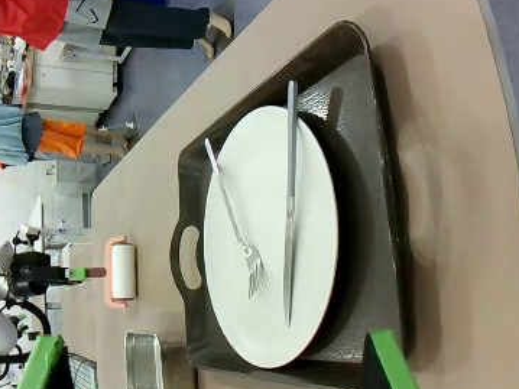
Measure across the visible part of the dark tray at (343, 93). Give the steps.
True size ≈ 28.9 cm
Opposite edges: (269, 78), (299, 383)
Size in the image = sqrt((299 - 269)^2 + (383 - 78)^2) = 306 px
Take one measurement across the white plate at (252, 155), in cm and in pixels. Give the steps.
True size ≈ 25.4 cm
Opposite edges: (271, 107), (271, 368)
Size in the image = 368 - 107 = 261 px
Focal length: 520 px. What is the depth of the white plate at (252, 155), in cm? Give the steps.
Distance = focal length * true size / size in the image = 520 * 25.4 / 261 = 50.6 cm
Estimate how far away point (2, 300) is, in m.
1.029
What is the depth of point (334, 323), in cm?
44.1
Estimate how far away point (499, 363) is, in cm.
28.9
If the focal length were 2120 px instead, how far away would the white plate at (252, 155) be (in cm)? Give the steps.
Distance = focal length * true size / size in the image = 2120 * 25.4 / 261 = 206.3 cm
